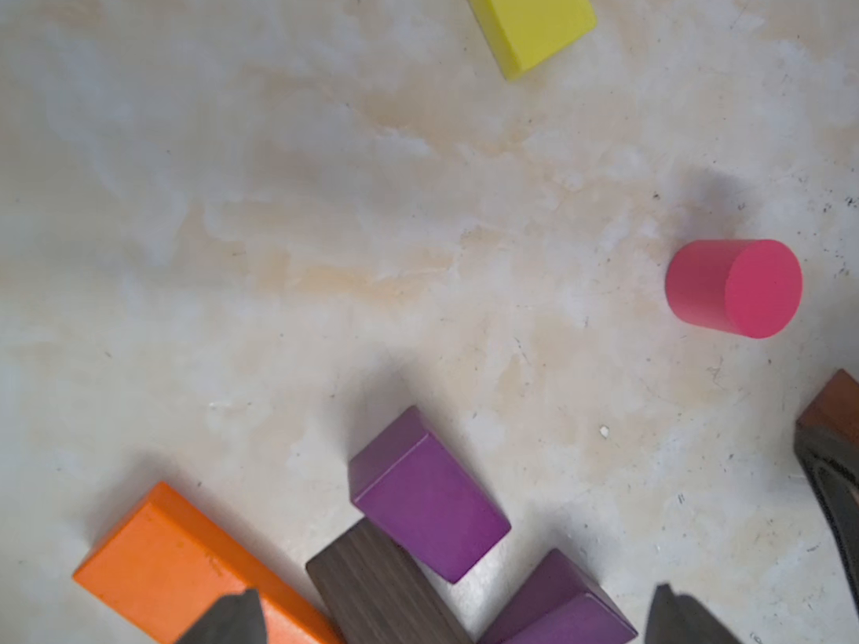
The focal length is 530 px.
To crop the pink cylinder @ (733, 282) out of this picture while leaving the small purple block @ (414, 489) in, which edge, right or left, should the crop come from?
right
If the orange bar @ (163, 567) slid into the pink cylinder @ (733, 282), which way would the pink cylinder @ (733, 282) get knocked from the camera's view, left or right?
right
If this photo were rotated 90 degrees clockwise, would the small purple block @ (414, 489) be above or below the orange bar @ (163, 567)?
below
